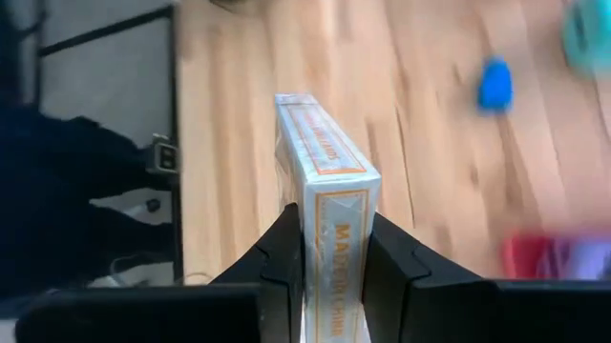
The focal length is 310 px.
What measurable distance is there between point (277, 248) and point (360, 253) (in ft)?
0.076

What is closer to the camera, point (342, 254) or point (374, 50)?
point (342, 254)

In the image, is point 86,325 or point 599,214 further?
point 599,214

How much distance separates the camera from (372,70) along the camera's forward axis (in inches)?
17.93

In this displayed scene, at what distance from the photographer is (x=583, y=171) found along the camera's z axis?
1.189 ft

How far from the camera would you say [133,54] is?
173.1cm

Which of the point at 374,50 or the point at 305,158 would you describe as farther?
the point at 374,50

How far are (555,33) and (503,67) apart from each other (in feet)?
0.296

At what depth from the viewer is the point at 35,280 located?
653 mm

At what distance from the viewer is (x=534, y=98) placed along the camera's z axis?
388 mm

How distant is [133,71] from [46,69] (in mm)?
758

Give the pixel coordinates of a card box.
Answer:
[320, 151]

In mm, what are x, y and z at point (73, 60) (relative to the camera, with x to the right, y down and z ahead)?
(-1440, -676, 1915)

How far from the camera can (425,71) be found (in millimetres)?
433

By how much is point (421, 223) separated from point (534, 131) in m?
0.179

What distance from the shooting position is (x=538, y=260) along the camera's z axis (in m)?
0.355

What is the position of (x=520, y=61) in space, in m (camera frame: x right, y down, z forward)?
(0.281, -0.139, 0.398)

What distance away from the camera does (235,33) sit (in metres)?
0.537
